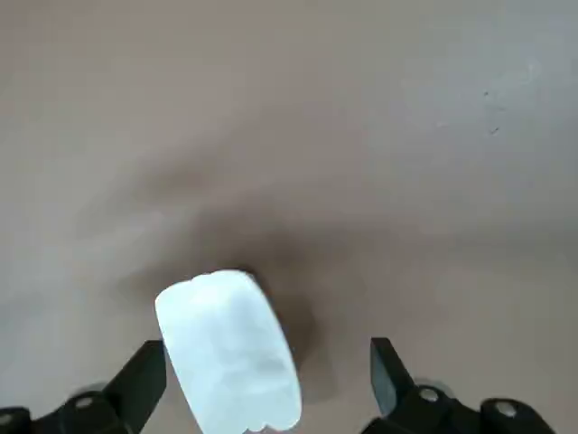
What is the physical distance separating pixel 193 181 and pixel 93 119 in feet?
0.432

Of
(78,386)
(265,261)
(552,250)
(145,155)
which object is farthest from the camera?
(78,386)

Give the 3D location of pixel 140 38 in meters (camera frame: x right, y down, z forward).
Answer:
(-0.144, -0.173, 0.333)

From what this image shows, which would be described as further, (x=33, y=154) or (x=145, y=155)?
(x=33, y=154)

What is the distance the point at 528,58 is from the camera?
24.9 centimetres

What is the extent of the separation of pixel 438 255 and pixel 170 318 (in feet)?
0.771

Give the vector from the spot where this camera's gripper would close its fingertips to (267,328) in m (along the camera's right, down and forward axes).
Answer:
(-0.011, 0.040, 0.146)

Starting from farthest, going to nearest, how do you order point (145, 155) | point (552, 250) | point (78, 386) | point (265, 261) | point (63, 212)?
point (78, 386), point (63, 212), point (145, 155), point (265, 261), point (552, 250)

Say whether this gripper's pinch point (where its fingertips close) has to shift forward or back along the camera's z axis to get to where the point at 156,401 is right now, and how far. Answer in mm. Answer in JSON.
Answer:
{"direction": "back", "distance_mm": 27}

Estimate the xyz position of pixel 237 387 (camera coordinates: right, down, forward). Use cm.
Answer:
(-4.8, 15.4, 31.7)

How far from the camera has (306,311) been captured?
0.320 meters

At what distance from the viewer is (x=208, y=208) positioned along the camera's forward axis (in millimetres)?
335

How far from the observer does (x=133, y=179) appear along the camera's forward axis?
35.5cm

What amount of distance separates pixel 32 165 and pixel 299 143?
1.022 feet

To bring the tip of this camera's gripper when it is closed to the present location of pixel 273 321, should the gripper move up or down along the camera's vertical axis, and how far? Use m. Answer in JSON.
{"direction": "down", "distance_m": 0.033}

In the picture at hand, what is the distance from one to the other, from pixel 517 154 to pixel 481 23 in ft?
0.326

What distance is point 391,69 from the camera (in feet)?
0.902

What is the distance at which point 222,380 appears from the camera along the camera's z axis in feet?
1.039

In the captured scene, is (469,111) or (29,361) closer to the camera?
(469,111)

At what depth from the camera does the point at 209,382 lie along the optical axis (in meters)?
0.316

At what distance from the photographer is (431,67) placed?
0.267 m

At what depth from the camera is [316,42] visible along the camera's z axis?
28.8 centimetres

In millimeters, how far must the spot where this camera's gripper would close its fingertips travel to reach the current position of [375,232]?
166

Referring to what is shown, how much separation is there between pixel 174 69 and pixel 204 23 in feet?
0.161

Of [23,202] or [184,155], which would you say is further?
[23,202]

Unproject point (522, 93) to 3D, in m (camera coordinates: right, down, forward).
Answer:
(0.169, -0.091, 0.253)

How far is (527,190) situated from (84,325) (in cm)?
45.9
